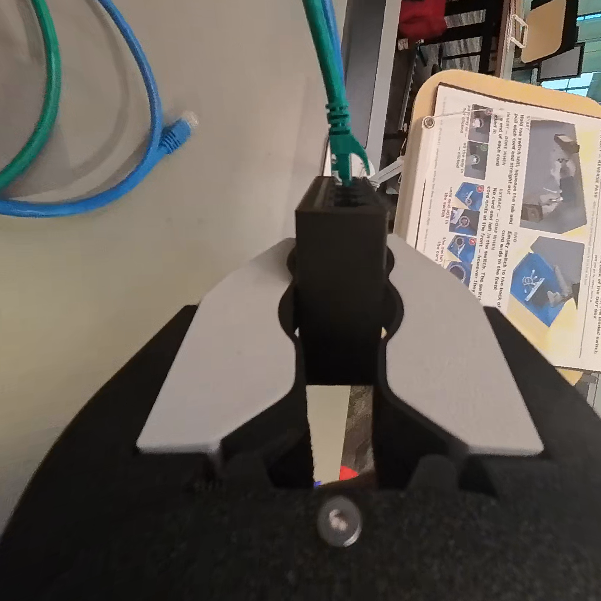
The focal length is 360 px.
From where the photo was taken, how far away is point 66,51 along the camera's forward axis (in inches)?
8.06

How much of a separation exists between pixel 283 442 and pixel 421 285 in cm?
5.3

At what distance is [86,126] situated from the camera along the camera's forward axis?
0.221m

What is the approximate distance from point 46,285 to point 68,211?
4.5cm

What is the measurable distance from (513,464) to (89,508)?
6.6cm

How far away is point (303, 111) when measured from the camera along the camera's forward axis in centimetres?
39.1

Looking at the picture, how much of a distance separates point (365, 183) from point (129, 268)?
0.657ft

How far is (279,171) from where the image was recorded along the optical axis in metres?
0.373

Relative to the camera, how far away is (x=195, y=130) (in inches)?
11.02

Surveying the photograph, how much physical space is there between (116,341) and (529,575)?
26.5 centimetres

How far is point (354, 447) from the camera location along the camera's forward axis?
8.572 feet

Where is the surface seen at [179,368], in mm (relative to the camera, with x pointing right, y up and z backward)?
(-24, -13, -81)

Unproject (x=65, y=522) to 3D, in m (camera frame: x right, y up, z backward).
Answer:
(-0.033, -0.031, -0.060)

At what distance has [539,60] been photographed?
78.94 inches

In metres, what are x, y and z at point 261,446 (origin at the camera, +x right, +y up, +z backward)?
(-0.006, -0.027, -0.073)

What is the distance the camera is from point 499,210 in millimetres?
364

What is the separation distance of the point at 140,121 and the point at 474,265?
0.328m

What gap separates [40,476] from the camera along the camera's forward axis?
6.6cm
